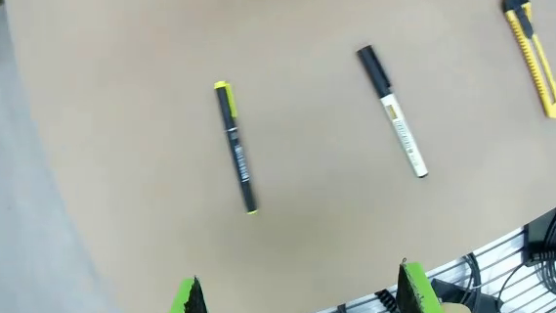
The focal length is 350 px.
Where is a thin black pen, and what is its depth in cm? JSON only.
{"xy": [236, 147], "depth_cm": 34.1}
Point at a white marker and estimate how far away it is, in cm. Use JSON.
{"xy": [391, 111], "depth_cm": 32.6}
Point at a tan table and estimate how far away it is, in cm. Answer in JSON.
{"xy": [144, 22], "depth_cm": 33.7}
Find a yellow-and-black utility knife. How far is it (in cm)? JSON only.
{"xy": [533, 53], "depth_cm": 29.1}
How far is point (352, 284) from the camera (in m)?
0.36
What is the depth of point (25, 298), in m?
1.55
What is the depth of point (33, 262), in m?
1.48
